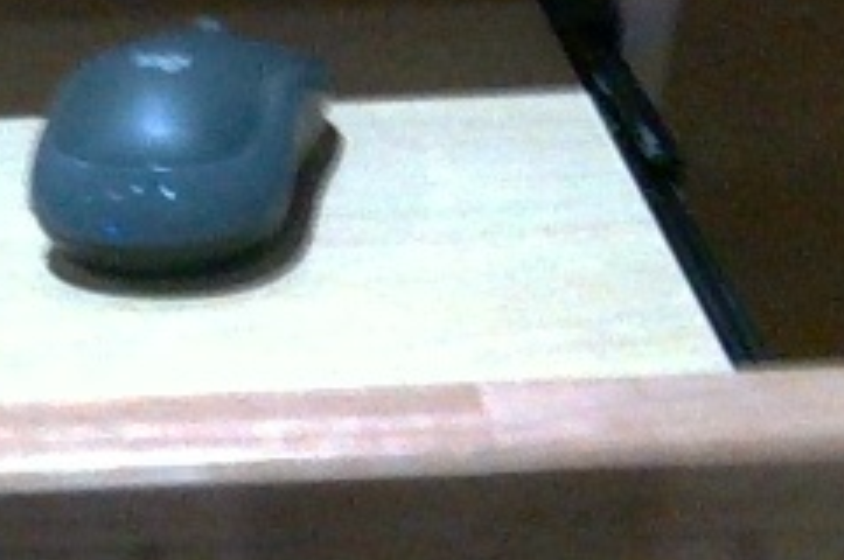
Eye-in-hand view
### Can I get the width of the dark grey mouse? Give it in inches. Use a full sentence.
The breadth of the dark grey mouse is about 2.1 in.

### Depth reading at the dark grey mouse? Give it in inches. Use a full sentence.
The dark grey mouse lies at roughly 10.9 in from the camera.

